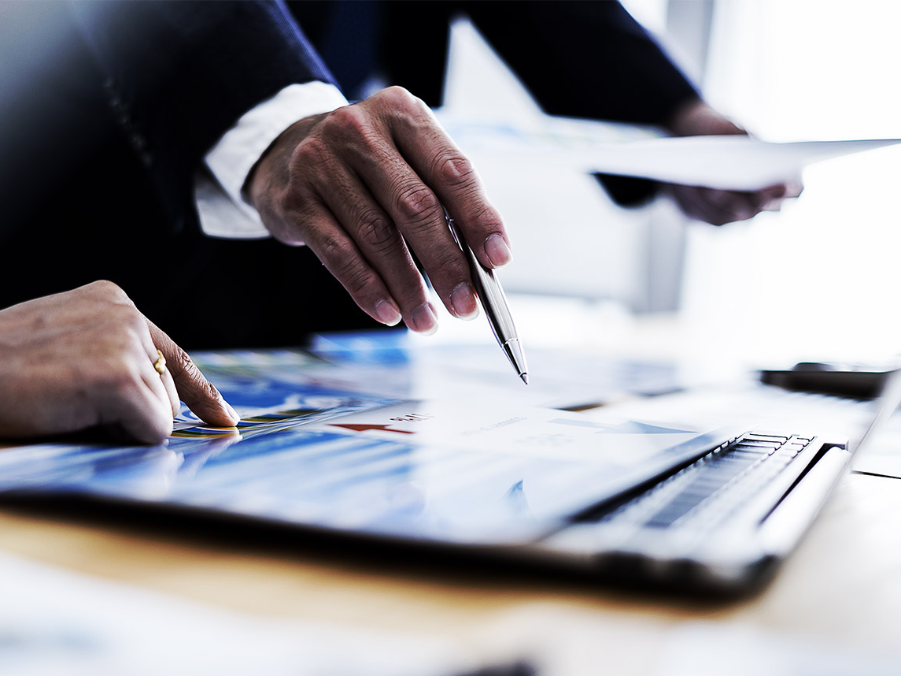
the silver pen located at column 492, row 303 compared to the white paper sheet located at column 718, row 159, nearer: the silver pen
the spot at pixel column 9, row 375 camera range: 45.7 centimetres
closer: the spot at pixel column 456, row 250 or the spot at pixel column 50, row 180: the spot at pixel column 456, row 250
